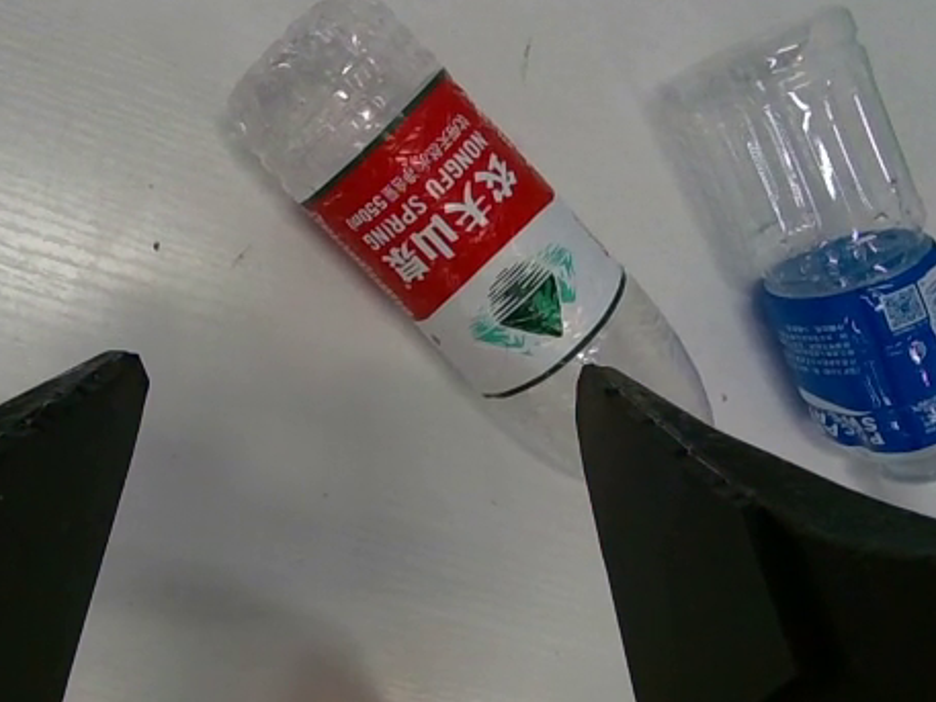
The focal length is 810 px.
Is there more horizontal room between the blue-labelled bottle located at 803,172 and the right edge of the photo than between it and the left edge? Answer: no
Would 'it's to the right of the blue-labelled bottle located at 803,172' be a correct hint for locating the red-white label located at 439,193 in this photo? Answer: no
